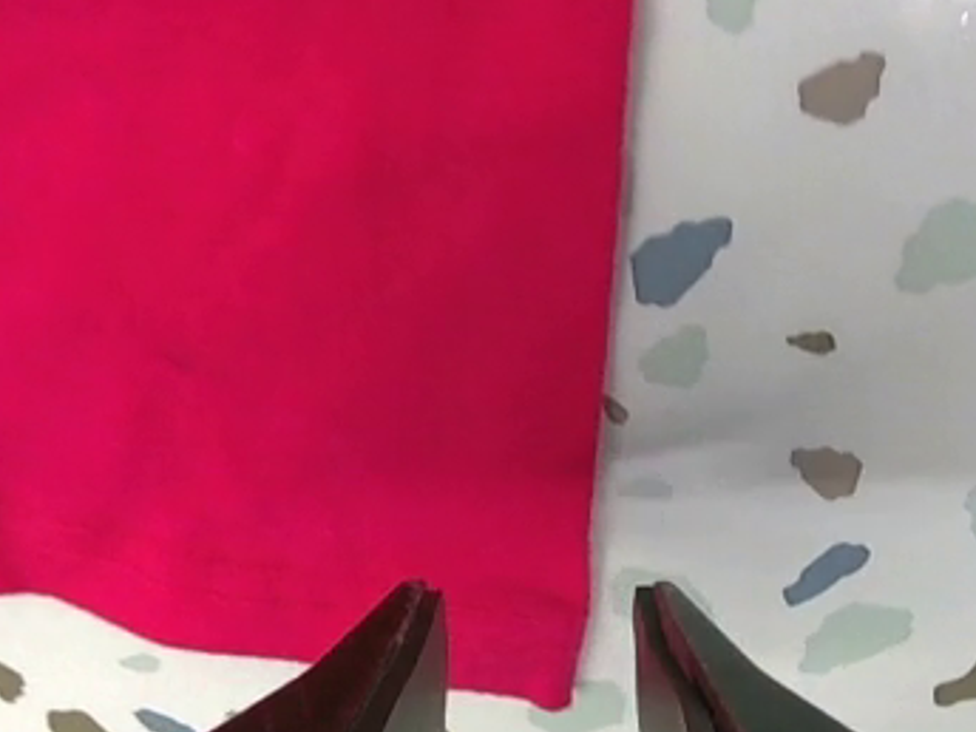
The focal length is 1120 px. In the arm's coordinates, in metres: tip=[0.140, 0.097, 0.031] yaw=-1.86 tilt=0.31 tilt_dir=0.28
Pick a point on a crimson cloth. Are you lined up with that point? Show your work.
Crimson cloth: pixel (117, 146)
Where the gripper would land: (567, 492)
Error right in the picture ≈ -0.058 m
Error up in the picture ≈ 0.053 m
Picture right, in the arm's axes = (cos(yaw), sin(yaw)) = (cos(-1.86), sin(-1.86)) = (-0.285, -0.958)
Picture up, in the arm's axes = (-sin(yaw), cos(yaw)) = (0.958, -0.285)
Move = error right × picture right + error up × picture up = -0.058 × (-0.285, -0.958) + 0.053 × (0.958, -0.285) = (0.067, 0.040) m
Target = tip + move = (0.140, 0.097) + (0.067, 0.040) = (0.207, 0.137) m
Distance to move = √(0.067² + 0.040²) = 0.078 m
Lined up (within 0.02 m)? 0.078 ≥ 0.02, so no
